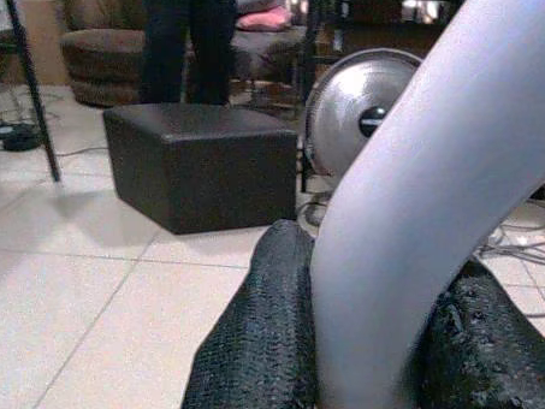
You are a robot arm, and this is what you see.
The camera depth at pixel (436, 392) is 6.2 cm.
Pixel (404, 395) sits 7.4 cm from the camera.
The camera is separated from pixel (310, 273) by 8.0 cm.
